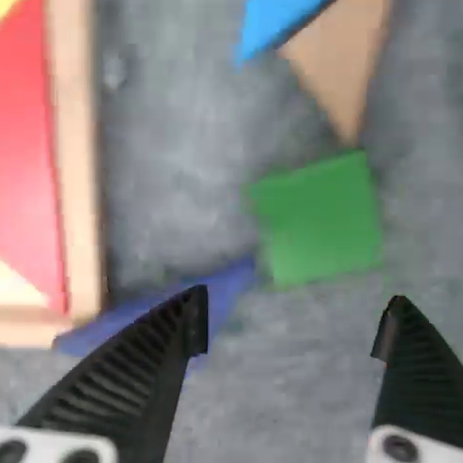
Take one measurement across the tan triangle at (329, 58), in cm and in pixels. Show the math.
Actual size ≈ 2.6 cm
Opposite edges: (283, 46), (372, 71)
Apparent size = √((372 − 283)² + (71 − 46)²) = 92 px
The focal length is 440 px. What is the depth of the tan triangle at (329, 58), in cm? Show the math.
Distance from the camera = focal length × actual size ÷ apparent size = 440 × 2.6 ÷ 92 = 12.4 cm
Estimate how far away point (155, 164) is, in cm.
14.0
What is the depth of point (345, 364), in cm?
16.6
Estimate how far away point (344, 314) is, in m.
0.16
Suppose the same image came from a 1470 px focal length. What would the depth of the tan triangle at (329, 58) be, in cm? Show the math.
Distance from the camera = focal length × actual size ÷ apparent size = 1470 × 2.6 ÷ 92 = 41.5 cm
